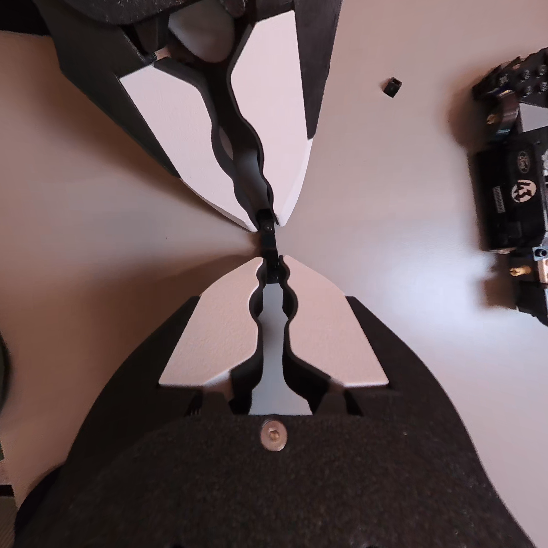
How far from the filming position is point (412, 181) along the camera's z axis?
0.155 m

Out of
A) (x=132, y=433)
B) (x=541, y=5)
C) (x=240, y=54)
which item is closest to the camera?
(x=132, y=433)

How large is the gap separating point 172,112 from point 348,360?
11.4 cm

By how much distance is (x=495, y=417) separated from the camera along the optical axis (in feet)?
0.552

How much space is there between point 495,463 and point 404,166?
0.228m

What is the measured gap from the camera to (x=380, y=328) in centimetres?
8.0

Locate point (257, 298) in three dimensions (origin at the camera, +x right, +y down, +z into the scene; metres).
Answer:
(-0.007, 0.010, 0.100)

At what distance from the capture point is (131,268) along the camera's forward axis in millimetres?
161

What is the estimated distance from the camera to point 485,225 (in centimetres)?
15.7

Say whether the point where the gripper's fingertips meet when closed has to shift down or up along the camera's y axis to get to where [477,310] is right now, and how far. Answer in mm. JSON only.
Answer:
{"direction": "down", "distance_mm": 34}

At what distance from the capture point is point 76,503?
0.041 metres

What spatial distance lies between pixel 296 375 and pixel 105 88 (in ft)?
0.405

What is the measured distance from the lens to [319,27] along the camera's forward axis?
0.077 meters

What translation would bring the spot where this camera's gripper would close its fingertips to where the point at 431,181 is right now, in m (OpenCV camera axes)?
(0.106, -0.054, 0.010)

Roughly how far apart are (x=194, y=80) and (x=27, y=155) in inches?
5.97

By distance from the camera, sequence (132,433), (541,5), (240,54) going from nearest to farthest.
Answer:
(132,433) < (240,54) < (541,5)

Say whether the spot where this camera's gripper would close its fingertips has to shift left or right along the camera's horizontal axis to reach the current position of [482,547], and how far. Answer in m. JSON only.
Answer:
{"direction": "right", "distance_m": 0.033}

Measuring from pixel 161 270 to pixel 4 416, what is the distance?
16.1 centimetres

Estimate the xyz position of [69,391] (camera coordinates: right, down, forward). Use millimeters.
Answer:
(-150, 86, 168)

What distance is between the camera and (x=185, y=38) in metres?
0.093

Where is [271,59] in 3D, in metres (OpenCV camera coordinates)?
(-0.001, -0.077, 0.082)

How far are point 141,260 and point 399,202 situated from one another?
0.597 ft

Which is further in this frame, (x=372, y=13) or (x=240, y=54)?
(x=372, y=13)

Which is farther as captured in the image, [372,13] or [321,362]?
[372,13]

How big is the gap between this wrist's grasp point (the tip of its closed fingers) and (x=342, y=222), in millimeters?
56

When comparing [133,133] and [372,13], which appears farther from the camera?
[372,13]

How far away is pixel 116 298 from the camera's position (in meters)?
0.163
